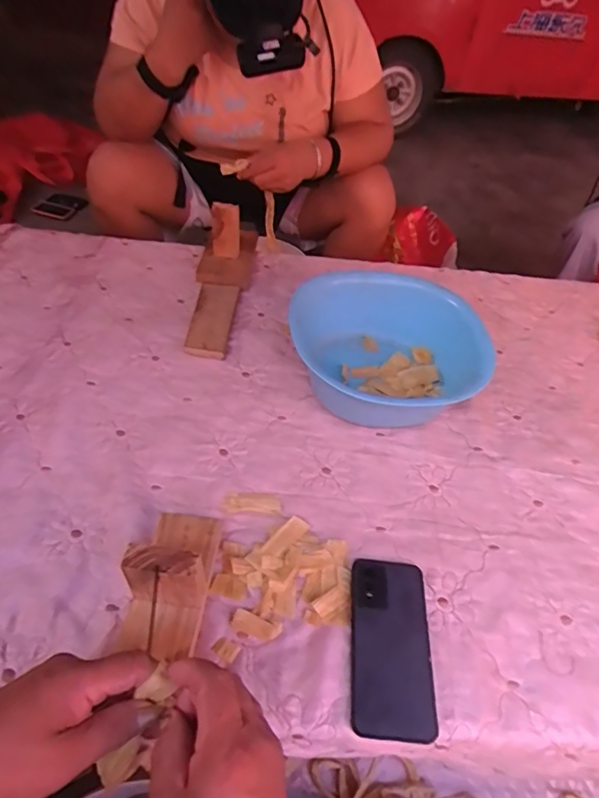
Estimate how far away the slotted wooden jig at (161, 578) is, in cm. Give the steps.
Edge pixels: (191, 514), (157, 660)
Actual size across the line of sight: about 14.7 cm
Apparent size = sqrt((191 - 157)^2 + (660 - 514)^2) = 150 px
Focal length: about 510 px
Depth = focal length * actual size / apparent size = 510 * 14.7 / 150 = 50.0 cm
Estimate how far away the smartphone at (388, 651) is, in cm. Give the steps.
Edge pixels: (394, 562), (394, 740)
Actual size across the line of sight: about 17.7 cm
Apparent size = 740 - 562 = 178 px
Depth = focal length * actual size / apparent size = 510 * 17.7 / 178 = 50.7 cm
